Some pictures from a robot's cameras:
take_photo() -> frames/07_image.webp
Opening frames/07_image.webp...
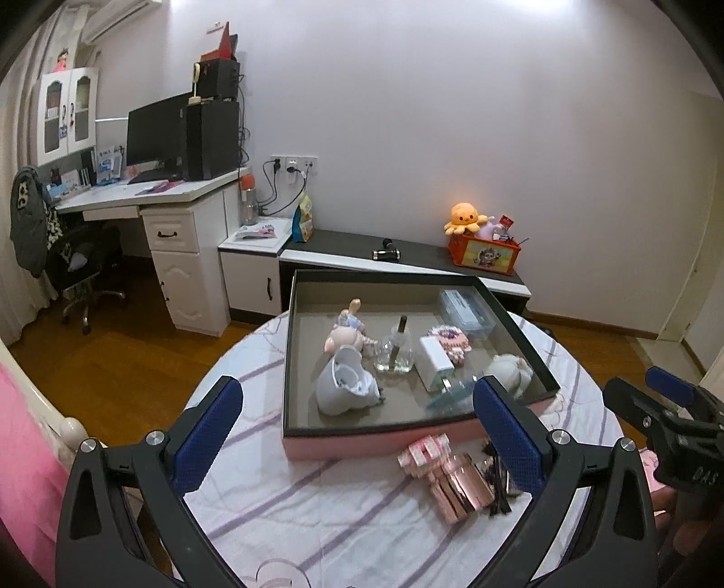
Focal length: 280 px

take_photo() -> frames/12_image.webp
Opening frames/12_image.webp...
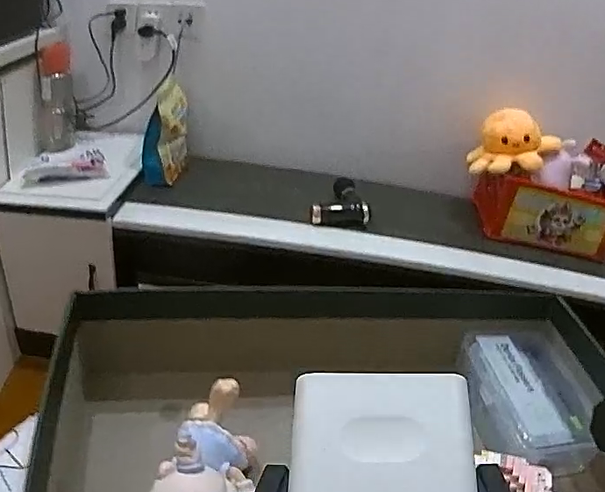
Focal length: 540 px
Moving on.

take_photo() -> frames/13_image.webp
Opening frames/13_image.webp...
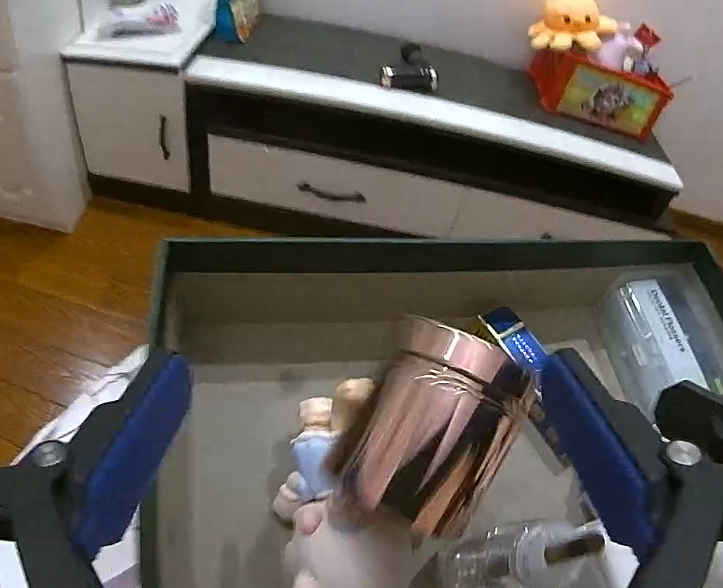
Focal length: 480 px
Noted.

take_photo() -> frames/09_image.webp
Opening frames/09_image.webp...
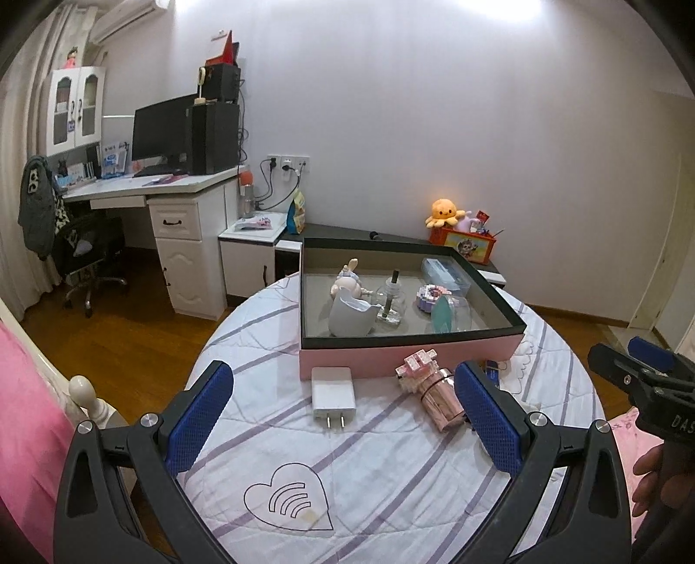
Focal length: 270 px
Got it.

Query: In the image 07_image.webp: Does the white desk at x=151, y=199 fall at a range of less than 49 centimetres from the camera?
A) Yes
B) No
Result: B
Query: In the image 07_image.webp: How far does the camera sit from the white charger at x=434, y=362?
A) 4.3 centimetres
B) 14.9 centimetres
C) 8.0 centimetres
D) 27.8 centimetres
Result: D
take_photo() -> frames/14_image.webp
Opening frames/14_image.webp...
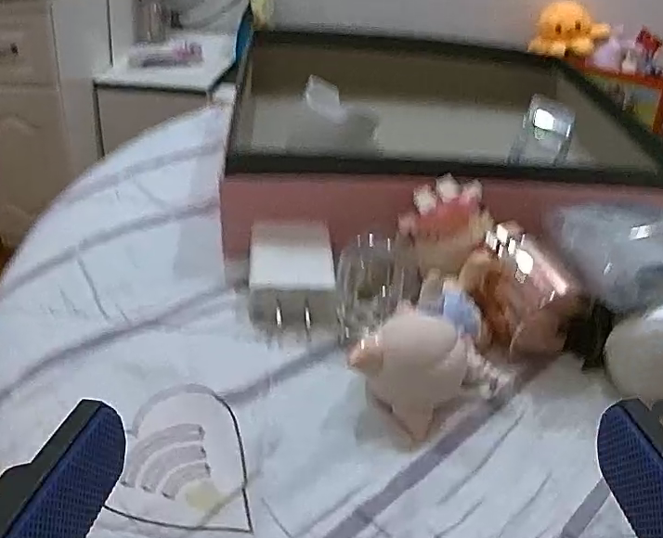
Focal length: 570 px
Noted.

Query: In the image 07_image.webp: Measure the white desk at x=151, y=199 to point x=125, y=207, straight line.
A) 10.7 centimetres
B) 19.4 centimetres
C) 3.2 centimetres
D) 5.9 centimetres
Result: B
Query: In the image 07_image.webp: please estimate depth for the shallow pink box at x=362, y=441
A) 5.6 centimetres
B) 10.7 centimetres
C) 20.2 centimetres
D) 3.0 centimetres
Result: C
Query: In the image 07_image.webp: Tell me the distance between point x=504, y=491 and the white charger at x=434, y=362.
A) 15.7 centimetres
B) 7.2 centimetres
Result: A
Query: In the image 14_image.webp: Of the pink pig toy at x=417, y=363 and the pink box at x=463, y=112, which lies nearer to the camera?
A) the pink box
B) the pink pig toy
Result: B
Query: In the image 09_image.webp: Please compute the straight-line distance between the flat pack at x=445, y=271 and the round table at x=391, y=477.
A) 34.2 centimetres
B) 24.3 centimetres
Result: A
